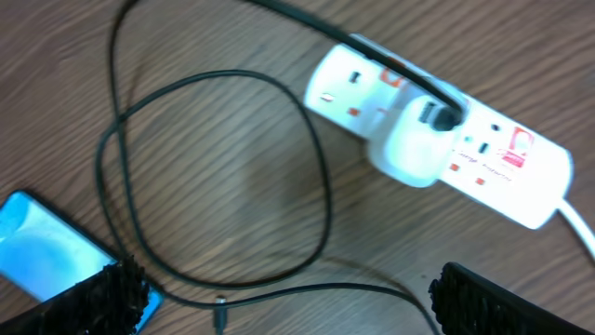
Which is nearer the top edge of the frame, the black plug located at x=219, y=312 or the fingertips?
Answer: The fingertips.
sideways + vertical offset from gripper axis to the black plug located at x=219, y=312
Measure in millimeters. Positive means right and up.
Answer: -66, -153
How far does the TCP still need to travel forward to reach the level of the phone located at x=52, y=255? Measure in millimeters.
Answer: 128
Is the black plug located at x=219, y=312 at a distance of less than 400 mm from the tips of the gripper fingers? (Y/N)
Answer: Y.
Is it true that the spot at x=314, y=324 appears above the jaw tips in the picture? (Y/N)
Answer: N.
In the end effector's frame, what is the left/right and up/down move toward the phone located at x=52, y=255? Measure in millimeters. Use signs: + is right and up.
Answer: -208, -105
